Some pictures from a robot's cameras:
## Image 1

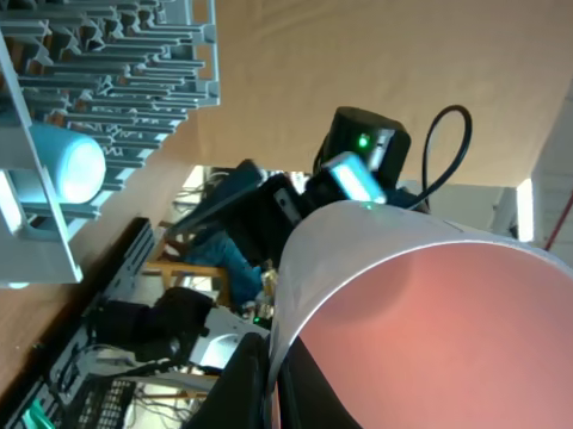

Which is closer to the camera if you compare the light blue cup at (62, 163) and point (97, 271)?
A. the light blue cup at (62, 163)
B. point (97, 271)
A
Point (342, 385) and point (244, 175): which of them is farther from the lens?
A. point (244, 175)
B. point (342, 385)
A
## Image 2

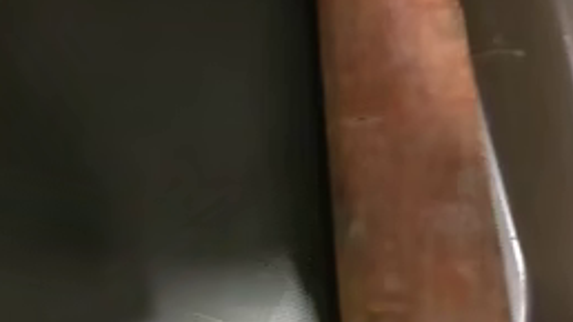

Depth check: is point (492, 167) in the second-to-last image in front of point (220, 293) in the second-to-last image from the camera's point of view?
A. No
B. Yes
B
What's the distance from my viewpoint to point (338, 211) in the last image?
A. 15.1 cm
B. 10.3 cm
B
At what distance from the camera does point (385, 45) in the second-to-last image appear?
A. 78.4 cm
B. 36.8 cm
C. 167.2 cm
A
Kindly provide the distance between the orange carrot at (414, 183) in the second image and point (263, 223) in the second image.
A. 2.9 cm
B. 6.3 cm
A
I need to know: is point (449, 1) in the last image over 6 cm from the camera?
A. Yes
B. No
A
